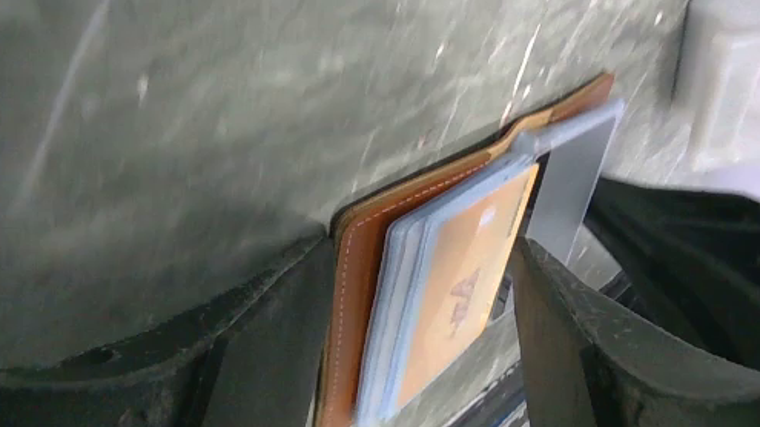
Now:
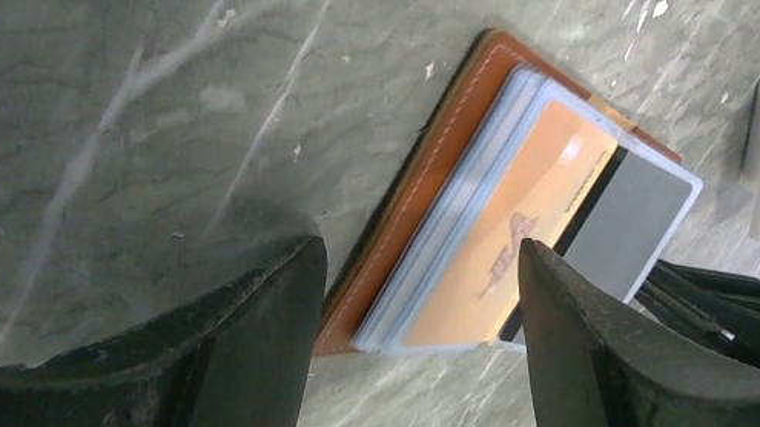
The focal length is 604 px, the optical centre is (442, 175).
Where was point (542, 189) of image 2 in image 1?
moved
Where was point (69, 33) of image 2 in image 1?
out of view
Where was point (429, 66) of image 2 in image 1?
out of view
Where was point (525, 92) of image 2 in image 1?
moved
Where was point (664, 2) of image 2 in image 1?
out of view
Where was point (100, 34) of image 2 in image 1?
out of view
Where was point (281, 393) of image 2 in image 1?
on the gripper
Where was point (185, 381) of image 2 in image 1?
on the gripper
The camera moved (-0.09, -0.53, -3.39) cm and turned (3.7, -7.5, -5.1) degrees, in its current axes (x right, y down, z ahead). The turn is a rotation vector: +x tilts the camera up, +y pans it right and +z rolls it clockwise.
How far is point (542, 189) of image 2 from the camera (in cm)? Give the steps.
Same point in image 1: it moved, so can't triangulate
Depth ≈ 18.8 cm
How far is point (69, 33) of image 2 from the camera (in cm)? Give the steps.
Same point in image 1: out of view, so can't triangulate
Depth ≈ 9.0 cm
